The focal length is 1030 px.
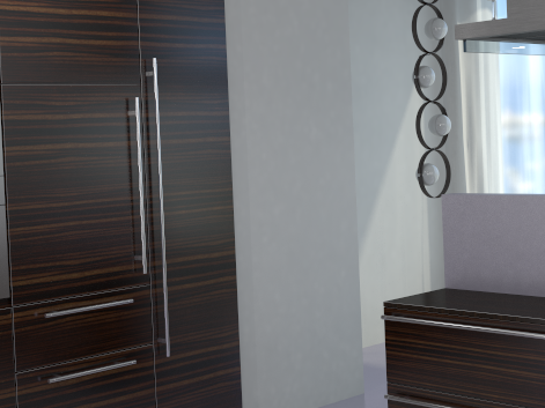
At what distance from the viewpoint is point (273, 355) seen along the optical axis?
586cm

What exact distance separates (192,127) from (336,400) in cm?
200

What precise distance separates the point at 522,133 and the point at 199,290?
3609 millimetres

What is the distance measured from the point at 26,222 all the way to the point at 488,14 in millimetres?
4723

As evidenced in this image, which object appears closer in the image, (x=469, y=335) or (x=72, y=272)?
(x=469, y=335)

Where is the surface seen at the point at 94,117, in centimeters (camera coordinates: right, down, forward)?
(-85, -42, 487)

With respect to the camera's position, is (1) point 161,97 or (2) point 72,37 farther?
(1) point 161,97

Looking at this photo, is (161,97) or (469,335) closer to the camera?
(469,335)

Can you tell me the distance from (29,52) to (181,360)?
1.76 meters

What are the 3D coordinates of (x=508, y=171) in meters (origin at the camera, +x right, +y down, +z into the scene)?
(1.81, -0.25, 8.02)

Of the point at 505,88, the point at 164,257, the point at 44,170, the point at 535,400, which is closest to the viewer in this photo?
the point at 535,400

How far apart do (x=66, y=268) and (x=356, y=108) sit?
350 cm

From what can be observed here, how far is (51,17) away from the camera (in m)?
4.68

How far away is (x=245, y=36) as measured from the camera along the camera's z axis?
5668 millimetres

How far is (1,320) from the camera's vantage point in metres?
4.52

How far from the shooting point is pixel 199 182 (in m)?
5.36

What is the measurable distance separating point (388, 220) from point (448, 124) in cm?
105

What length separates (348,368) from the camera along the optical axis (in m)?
6.34

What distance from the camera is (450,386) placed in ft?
14.5

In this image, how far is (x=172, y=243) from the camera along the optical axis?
5233mm

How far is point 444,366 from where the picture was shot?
4.43 metres

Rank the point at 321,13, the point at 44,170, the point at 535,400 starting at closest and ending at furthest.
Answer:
the point at 535,400 < the point at 44,170 < the point at 321,13

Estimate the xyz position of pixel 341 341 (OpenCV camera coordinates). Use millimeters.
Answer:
(416, 831, 6287)
